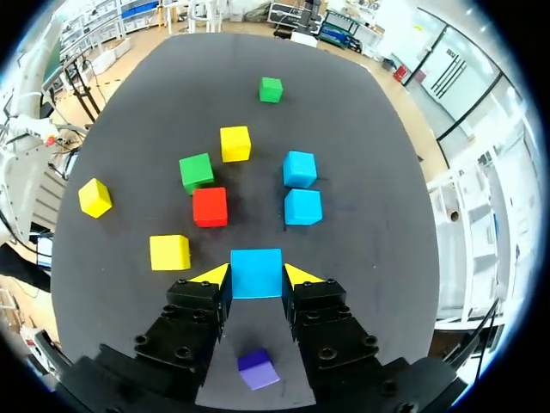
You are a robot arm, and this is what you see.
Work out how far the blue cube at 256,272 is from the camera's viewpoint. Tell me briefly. It's 99 mm away.
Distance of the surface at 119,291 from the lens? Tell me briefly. About 133 mm from the camera.
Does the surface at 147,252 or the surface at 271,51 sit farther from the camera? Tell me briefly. The surface at 271,51 is more distant.
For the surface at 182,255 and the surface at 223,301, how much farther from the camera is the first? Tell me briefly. Approximately 65 mm.
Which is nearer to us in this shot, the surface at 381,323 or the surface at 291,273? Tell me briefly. The surface at 291,273, I think.
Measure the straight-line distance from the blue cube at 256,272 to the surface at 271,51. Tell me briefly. Somewhere around 476 mm.
